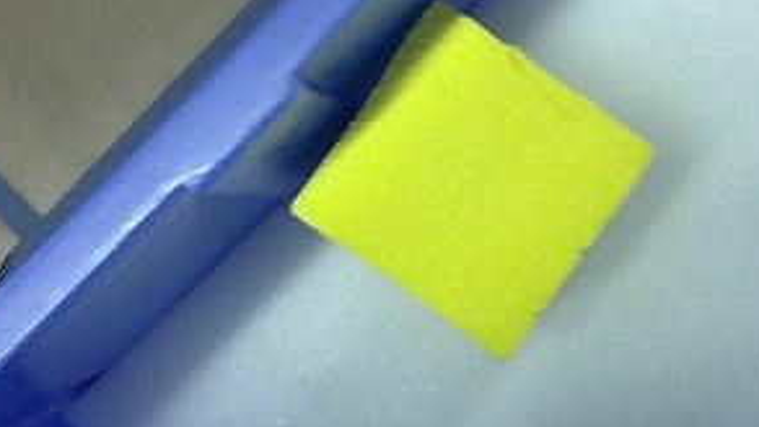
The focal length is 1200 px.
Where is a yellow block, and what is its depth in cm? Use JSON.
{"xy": [477, 174], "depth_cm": 25.3}
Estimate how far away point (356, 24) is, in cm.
22.2
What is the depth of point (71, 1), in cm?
35.3
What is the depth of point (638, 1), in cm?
30.7
